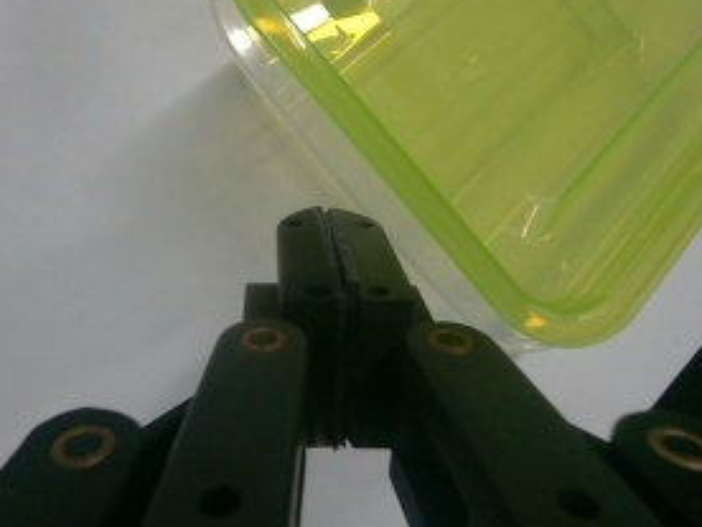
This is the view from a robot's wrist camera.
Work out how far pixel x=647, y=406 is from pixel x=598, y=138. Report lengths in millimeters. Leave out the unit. 86
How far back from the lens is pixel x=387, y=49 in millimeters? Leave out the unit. 166
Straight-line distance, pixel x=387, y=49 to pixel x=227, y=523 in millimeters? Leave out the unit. 148
